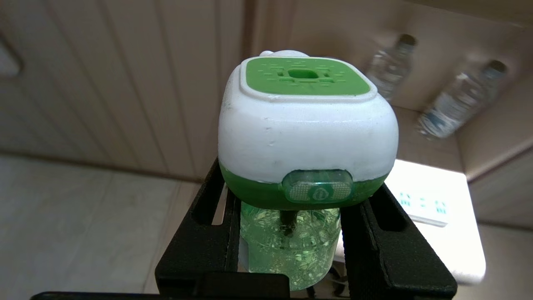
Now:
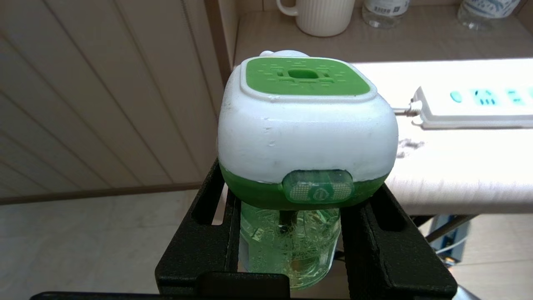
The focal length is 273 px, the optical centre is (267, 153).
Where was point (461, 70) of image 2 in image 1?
[403, 169]
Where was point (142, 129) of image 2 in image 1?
[155, 128]
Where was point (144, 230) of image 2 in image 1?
[134, 209]
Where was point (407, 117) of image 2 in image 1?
hidden
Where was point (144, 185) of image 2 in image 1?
[142, 169]
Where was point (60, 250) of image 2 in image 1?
[56, 210]
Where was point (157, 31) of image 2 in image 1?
[191, 66]
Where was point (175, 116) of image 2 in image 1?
[186, 125]
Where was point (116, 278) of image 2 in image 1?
[102, 245]
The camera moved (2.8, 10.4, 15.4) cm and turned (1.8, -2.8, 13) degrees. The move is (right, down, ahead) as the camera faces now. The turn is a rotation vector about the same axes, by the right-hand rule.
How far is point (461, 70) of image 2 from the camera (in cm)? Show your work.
Match in image 1: (403, 169)
Lens distortion: small
Corrected for the turn = (403, 169) rotated by (-1.8, 2.8, -13) degrees = (421, 145)
Shift in y = 145 − 70 = 75 px
Pixels from centre = 145 − 153 = -8 px
Depth = (focal length × move down − pixels from centre × move ahead) ÷ shift = (273 × 10.4 − (-8) × 15.4) ÷ 75 = (2839.2 − (-123.2)) ÷ 75 = 2962.4 ÷ 75 = 39.5 cm
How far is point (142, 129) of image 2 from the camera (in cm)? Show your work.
Match in image 1: (155, 128)
Lens distortion: small
Corrected for the turn = (155, 128) rotated by (-1.8, 2.8, -13) degrees = (169, 161)
Shift in y = 161 − 129 = 32 px
Pixels from centre = 161 − 153 = 8 px
Depth = (focal length × move down − pixels from centre × move ahead) ÷ shift = (273 × 10.4 − 8 × 15.4) ÷ 32 = (2839.2 − 123.2) ÷ 32 = 2716 ÷ 32 = 84.9 cm
